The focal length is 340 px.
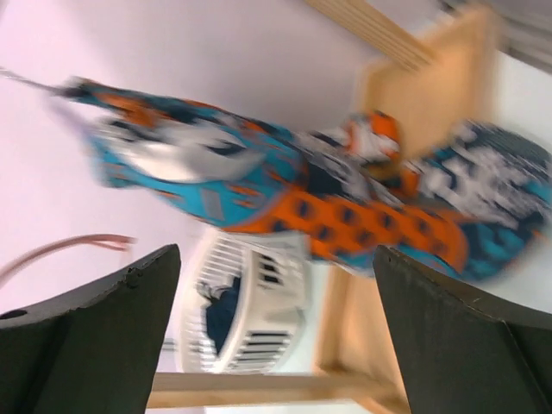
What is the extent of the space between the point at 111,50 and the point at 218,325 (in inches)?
24.58

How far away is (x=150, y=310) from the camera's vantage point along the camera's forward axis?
11.4 centimetres

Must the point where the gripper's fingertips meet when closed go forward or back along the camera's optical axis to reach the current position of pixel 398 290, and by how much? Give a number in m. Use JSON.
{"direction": "back", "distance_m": 0.030}

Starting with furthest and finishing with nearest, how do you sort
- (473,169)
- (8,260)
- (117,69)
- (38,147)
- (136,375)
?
(8,260)
(38,147)
(117,69)
(473,169)
(136,375)

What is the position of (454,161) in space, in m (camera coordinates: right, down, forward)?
(0.228, -0.062, 0.438)

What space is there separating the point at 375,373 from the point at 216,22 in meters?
0.61

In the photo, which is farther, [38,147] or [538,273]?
[38,147]

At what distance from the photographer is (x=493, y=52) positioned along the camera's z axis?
45.6cm

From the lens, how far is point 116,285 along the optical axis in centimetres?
9.5

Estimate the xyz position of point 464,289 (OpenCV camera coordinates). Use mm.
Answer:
(50, 22, 91)

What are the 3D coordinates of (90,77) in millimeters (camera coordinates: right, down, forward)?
(-318, -221, 559)

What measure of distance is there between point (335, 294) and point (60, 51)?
0.59 metres

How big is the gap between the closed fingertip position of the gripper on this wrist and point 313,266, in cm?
58.2

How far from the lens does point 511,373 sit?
6.2 cm

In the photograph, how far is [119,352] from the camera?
9.3cm

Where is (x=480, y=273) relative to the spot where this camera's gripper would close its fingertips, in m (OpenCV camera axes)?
(0.218, 0.053, 0.212)

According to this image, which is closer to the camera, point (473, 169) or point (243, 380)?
point (243, 380)

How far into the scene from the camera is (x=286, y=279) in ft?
2.23

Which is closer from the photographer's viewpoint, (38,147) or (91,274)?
(38,147)

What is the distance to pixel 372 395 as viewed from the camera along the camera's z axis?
17.63 inches

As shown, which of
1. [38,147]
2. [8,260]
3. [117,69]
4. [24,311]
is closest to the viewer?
[24,311]

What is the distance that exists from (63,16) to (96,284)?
575mm

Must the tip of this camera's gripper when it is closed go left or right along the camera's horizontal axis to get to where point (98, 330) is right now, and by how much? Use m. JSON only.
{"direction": "left", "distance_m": 0.043}

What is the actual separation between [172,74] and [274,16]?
20.0cm

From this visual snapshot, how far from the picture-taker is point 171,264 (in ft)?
0.45

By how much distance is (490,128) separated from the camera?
1.397ft

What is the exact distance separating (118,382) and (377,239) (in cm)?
25.3
